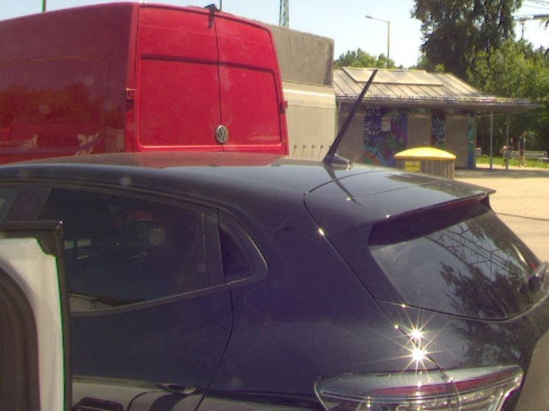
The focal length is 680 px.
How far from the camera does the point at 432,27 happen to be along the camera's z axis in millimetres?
65671

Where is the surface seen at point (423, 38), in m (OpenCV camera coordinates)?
(14.79, -15.09, 62.29)

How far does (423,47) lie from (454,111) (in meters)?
35.3

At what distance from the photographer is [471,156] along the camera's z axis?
29.6 metres

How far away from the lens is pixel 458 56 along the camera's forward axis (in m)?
62.6

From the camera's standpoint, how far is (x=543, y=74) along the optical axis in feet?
230

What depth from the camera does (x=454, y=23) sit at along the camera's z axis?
62016 mm

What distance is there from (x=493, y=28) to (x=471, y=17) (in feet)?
8.57

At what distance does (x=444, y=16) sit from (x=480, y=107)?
35780 millimetres

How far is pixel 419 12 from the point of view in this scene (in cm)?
6190

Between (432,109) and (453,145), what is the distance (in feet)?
5.92

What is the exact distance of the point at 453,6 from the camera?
201 ft

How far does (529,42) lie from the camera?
63.2 metres

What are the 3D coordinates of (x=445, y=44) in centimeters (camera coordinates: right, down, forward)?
(1694, -1465, 6270)

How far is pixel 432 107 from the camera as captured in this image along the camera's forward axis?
90.9 feet

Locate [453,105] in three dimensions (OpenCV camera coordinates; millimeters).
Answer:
(7684, -3960, 27316)

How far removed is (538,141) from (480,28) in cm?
1201
